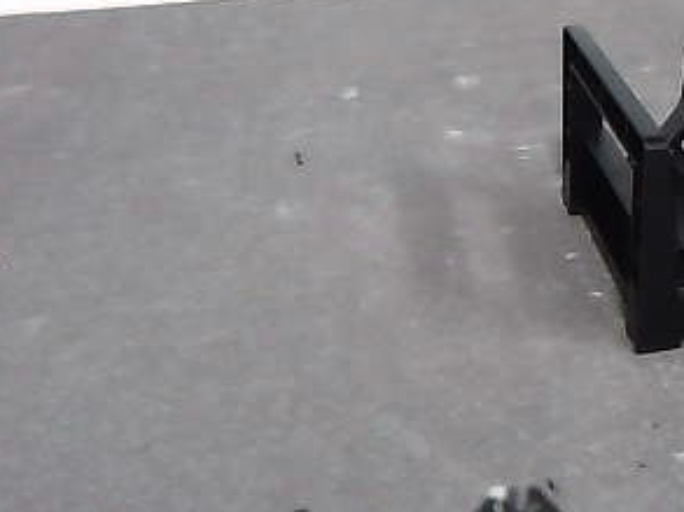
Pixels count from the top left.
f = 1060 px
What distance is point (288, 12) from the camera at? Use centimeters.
Depth: 73.0 cm.
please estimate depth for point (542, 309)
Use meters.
About 0.386 m.
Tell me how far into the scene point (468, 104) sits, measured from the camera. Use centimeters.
56.4 cm or so.
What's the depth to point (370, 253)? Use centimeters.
I'd estimate 43.5 cm.
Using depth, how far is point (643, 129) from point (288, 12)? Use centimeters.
44.1 cm
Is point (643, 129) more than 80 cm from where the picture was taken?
No.
